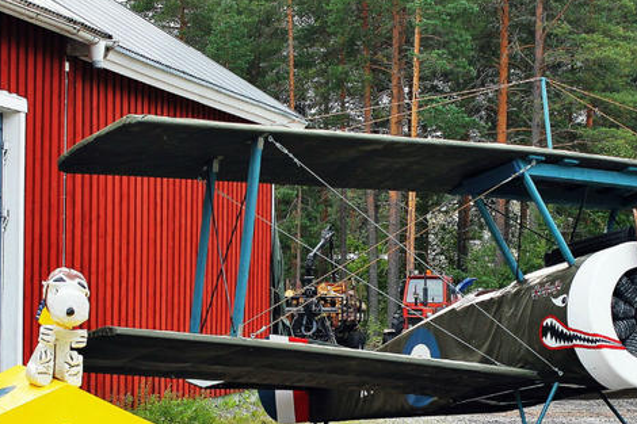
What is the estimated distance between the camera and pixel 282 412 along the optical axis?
11121 mm

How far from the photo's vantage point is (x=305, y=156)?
28.3 ft

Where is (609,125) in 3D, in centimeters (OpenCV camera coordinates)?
(991, -297, 3377)

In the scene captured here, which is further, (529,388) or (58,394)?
(529,388)

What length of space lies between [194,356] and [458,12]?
82.6 ft

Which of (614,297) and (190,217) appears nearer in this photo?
(614,297)

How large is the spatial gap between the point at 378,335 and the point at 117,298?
19466mm

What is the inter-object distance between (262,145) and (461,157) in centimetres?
197

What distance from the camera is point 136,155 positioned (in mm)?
8316

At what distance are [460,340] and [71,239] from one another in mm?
4481

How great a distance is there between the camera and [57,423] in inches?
182

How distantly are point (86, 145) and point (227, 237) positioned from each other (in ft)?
21.1

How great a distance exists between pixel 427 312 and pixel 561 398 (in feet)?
50.7

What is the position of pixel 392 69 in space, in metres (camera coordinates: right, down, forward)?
(2.33, -4.44, 31.64)

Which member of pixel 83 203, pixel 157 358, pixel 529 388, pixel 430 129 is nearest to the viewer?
pixel 157 358

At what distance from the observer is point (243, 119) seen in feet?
49.2

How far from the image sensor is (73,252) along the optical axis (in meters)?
11.2

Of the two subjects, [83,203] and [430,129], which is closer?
[83,203]

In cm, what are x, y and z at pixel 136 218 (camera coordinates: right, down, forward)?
(-222, 9, 1255)

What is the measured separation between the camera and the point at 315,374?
309 inches

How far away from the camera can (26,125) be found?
34.4 feet

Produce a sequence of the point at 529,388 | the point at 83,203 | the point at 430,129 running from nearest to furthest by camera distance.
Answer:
the point at 529,388
the point at 83,203
the point at 430,129

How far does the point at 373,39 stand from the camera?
3337cm
